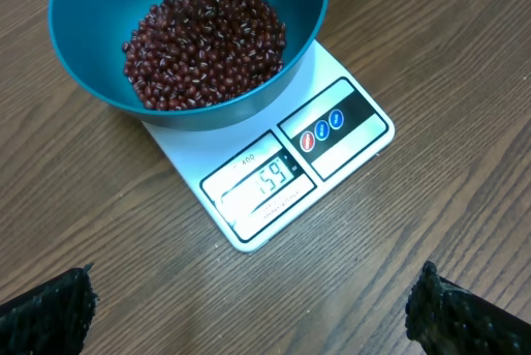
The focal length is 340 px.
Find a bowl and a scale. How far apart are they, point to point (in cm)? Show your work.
Bowl: pixel (98, 9), depth ≈ 23.4 cm
Scale: pixel (259, 167), depth ≈ 24.8 cm
Gap across the image ≈ 15.8 cm
Depth gap = 24.8 - 23.4 = 1.4 cm
Distance = √(gap across the image² + depth gap²) = √(15.8² + 1.4²) = 15.9 cm
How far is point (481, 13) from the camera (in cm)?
29.8
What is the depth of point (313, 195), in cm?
24.3
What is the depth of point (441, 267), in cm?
23.6
